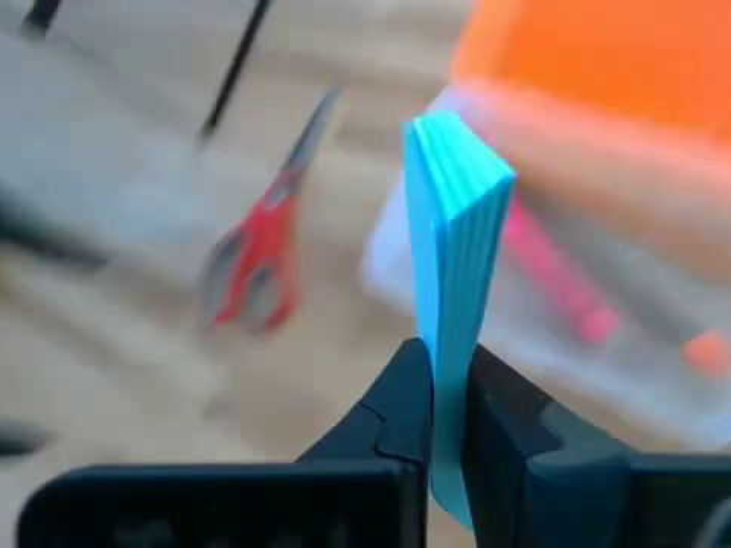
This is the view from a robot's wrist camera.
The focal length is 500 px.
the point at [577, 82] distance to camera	0.305 meters
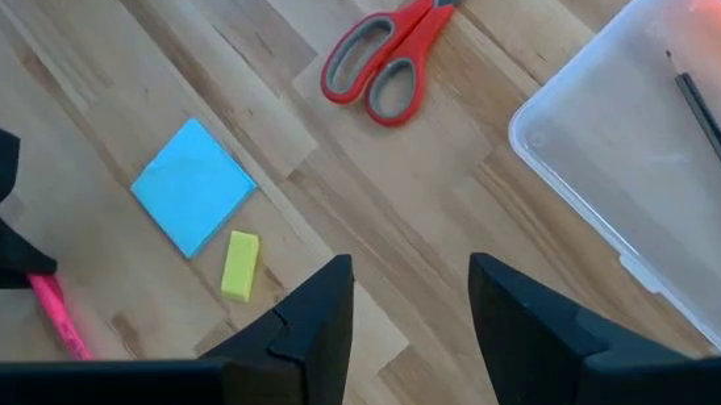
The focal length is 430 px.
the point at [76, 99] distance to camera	0.363 meters
